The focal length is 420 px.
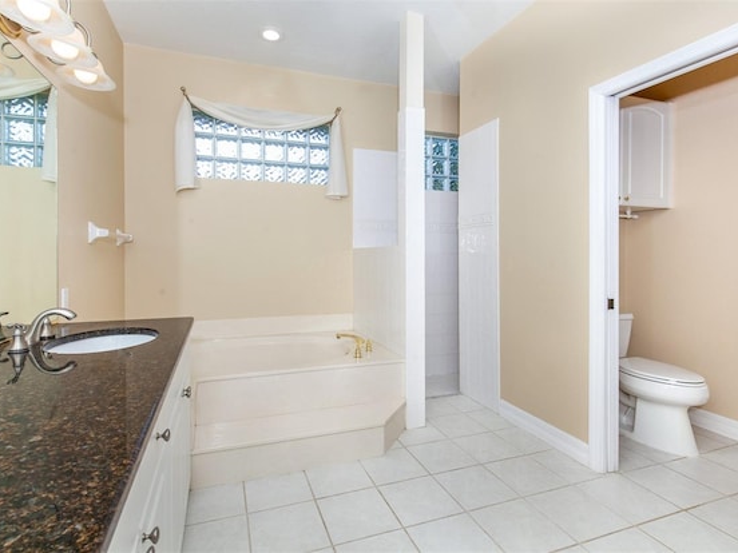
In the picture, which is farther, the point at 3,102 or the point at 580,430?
the point at 580,430

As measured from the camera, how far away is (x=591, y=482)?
2007 millimetres

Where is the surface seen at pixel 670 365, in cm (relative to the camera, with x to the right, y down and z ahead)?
(193, 57, 262)

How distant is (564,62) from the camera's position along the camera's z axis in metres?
2.26

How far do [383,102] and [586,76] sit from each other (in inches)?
79.0

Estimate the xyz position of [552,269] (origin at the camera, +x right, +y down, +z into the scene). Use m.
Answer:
(1.07, -0.04, 2.39)

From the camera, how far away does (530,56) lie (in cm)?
252

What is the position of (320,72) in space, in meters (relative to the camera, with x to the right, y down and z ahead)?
(-0.41, -1.74, 3.55)

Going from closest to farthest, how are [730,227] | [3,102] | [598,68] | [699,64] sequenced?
[3,102], [699,64], [598,68], [730,227]

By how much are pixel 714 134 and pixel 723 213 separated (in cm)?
50

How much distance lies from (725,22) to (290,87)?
2.89 metres

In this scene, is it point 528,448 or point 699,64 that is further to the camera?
point 528,448

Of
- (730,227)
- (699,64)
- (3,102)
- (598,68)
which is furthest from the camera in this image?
(730,227)

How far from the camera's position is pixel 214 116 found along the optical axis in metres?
3.30

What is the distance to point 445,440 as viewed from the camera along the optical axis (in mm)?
2494

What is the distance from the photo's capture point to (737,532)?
1.62 meters

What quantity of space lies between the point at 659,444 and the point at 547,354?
0.80 m

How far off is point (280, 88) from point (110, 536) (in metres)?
3.59

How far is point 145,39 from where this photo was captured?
3045 mm

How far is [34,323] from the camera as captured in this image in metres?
1.42

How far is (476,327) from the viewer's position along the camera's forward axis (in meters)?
3.11

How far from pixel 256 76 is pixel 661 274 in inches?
136
